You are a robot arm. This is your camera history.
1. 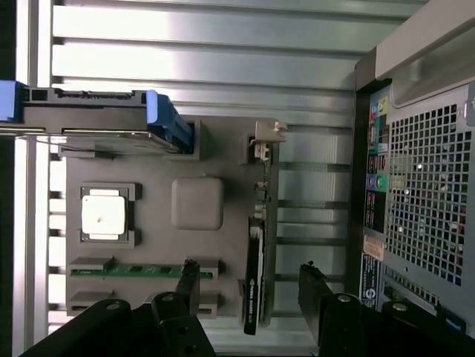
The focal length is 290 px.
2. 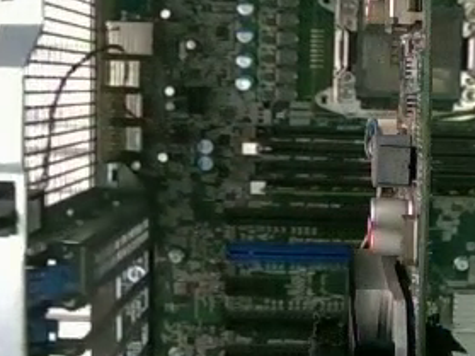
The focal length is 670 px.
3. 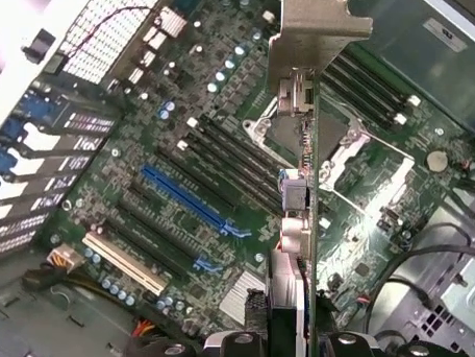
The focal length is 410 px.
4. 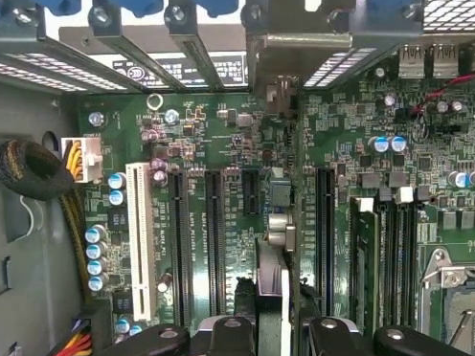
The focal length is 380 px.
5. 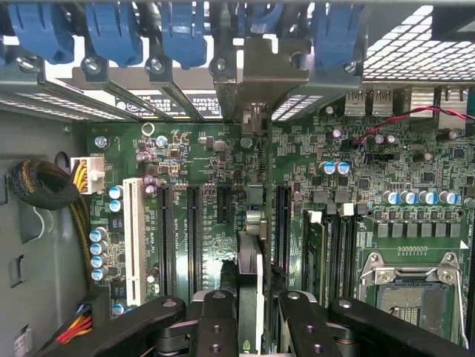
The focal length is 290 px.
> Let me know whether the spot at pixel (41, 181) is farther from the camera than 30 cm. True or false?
false
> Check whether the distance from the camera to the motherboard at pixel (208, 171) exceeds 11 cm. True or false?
true
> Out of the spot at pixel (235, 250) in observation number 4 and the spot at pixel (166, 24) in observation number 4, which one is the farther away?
It's the spot at pixel (235, 250) in observation number 4.
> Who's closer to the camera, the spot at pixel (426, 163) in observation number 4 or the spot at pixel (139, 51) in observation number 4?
Going with the spot at pixel (139, 51) in observation number 4.
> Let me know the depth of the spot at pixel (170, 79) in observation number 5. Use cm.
The spot at pixel (170, 79) in observation number 5 sits about 9.4 cm away.
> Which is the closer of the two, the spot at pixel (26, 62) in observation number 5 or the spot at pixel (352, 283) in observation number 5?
Should be the spot at pixel (26, 62) in observation number 5.
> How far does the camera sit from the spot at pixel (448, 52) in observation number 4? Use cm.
About 18.5 cm.
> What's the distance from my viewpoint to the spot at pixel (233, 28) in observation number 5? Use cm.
Its depth is about 8.7 cm.
